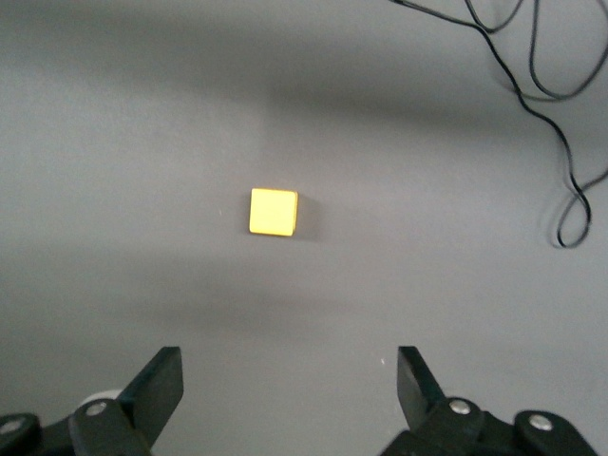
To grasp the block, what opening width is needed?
About 0.052 metres
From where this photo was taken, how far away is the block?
About 0.428 metres
